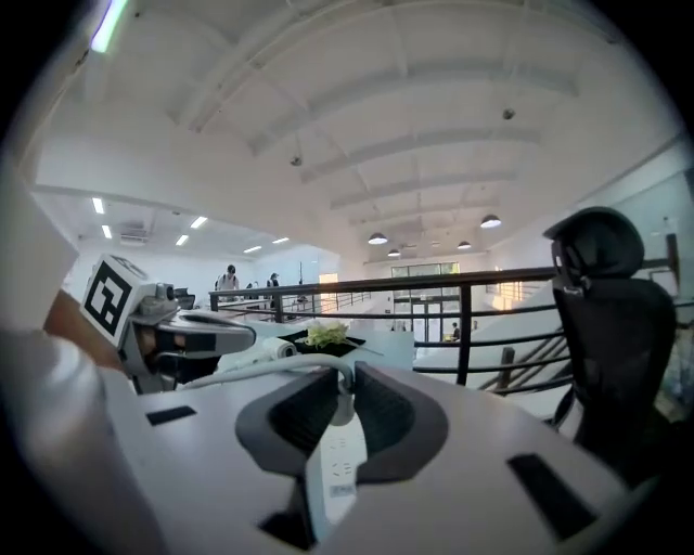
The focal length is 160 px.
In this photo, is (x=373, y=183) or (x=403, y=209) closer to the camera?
(x=373, y=183)

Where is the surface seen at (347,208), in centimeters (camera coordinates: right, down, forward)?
(-6.0, -240.8, 532.2)

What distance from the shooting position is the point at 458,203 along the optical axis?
182.72 inches

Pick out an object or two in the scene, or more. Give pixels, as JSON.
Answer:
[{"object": "white plug", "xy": [343, 407]}, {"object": "power strip", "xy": [334, 461]}]

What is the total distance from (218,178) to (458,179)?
212.20 inches

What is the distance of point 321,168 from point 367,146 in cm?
116.7

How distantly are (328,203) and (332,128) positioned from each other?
8.482ft

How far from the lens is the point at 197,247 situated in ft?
15.077

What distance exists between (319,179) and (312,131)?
129.5 centimetres

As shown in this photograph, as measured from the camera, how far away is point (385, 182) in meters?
4.146

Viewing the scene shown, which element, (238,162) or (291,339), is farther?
(238,162)

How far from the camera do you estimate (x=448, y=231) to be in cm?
591.1

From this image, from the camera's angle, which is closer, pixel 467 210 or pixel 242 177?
pixel 242 177

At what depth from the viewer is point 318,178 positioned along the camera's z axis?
3.539 m

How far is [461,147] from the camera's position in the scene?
2564mm

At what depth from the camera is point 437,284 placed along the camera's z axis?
869mm

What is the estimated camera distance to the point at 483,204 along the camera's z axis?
13.929 feet

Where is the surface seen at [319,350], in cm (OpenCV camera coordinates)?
(-10.9, 26.0, 56.0)
